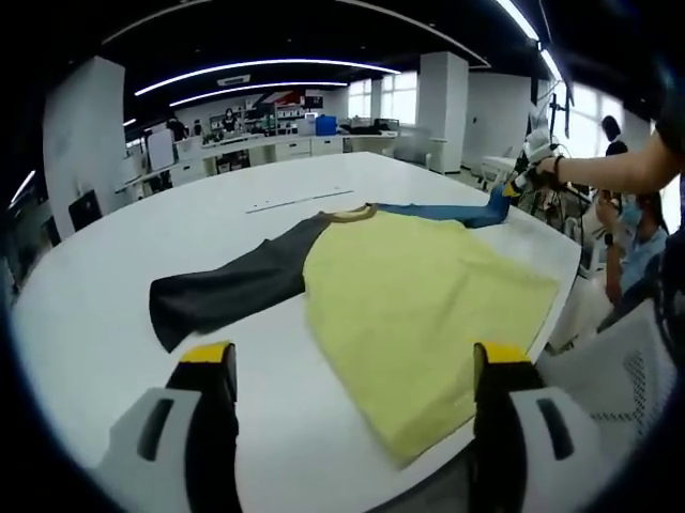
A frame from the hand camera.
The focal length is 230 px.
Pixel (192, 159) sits 169cm from the camera.
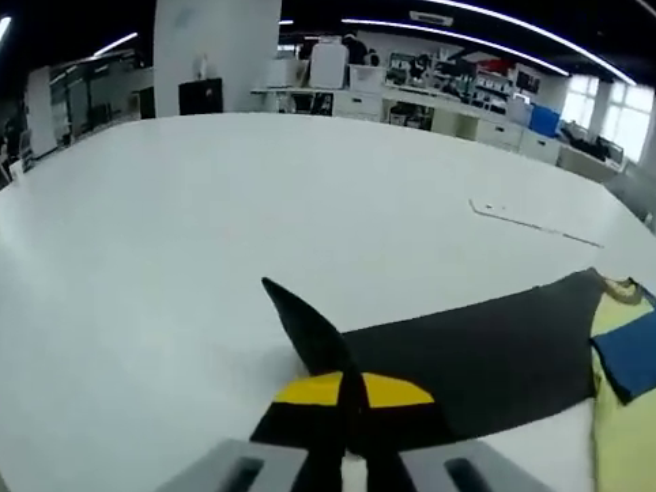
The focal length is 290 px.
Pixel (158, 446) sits 13cm from the camera.
